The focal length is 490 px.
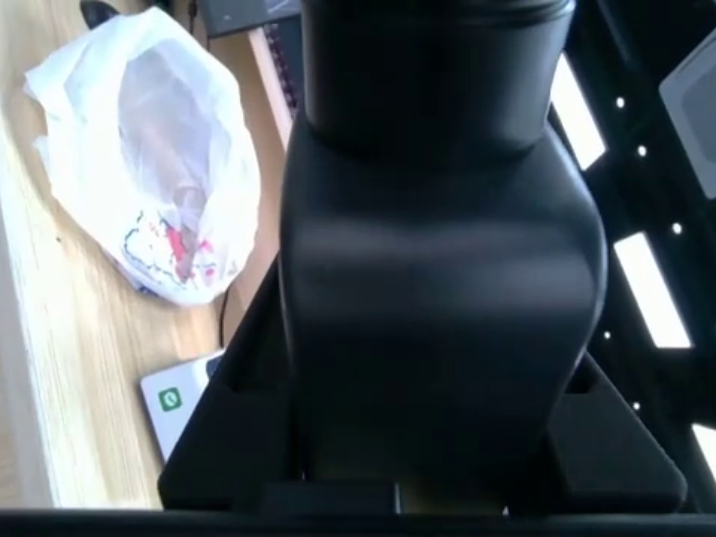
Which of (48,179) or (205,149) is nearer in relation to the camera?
(48,179)

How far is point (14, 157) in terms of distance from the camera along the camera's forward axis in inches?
14.44

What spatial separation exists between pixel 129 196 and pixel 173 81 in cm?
18.2

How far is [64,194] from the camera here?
394 mm

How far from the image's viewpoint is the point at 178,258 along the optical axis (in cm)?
60.0

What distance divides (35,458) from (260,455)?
1.003 ft

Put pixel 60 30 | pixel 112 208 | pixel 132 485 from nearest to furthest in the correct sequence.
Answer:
pixel 132 485 → pixel 112 208 → pixel 60 30

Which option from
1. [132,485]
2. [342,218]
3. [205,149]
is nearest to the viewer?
[342,218]

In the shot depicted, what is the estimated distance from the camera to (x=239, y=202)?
665 millimetres

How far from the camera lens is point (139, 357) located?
445 millimetres

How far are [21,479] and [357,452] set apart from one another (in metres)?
0.315

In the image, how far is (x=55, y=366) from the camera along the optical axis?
336 millimetres

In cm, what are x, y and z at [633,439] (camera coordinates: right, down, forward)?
(4.2, 2.6, 7.5)

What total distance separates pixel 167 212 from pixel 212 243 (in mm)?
68

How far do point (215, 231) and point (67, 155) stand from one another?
25.9 cm

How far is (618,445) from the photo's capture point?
7.3 cm

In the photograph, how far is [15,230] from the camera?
341 millimetres

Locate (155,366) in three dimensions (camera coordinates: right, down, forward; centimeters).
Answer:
(-19.4, 9.4, 47.1)

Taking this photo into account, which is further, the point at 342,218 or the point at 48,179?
the point at 48,179

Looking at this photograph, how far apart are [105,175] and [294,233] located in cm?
44.2

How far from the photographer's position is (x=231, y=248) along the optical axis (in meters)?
0.642

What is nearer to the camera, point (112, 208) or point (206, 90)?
point (112, 208)

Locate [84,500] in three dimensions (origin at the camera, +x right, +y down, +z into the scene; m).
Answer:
(-0.180, 0.153, 0.322)
